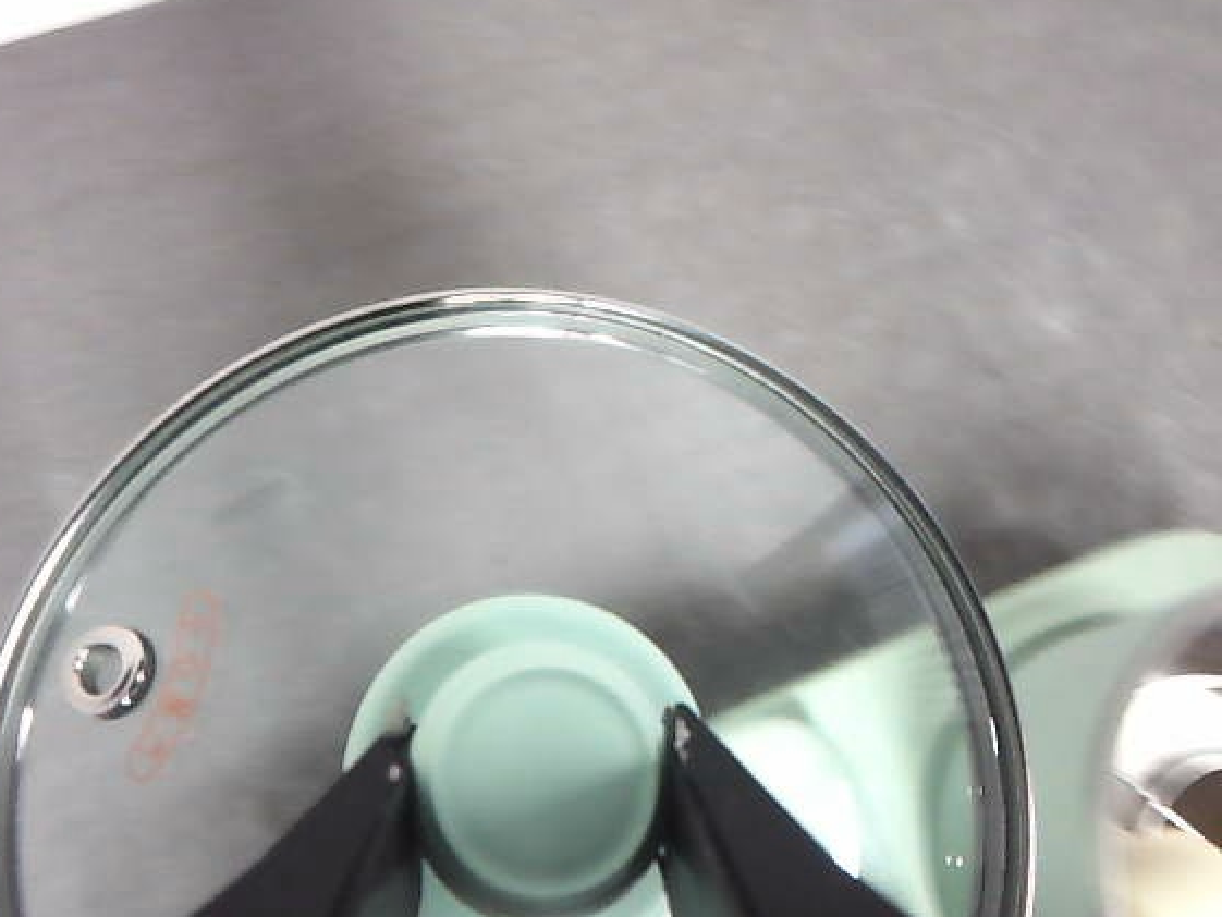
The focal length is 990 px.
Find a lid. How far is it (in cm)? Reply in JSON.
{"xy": [658, 530], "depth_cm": 38.7}
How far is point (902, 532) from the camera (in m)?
0.159
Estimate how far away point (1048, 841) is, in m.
0.255
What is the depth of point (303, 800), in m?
0.347
